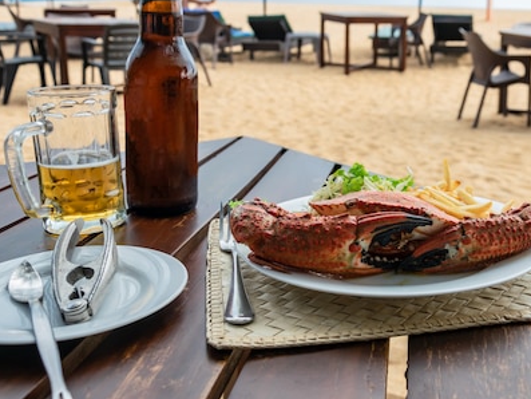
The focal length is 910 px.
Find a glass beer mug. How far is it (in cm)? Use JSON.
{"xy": [70, 158], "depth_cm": 96.4}
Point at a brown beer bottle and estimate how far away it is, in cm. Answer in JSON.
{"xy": [162, 99], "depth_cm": 98.4}
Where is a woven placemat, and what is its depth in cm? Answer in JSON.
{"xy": [383, 316], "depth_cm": 80.2}
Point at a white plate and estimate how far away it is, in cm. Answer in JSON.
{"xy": [408, 280], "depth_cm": 81.3}
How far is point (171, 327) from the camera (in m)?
0.78
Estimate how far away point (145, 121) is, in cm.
98.9
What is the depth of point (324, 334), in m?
0.77
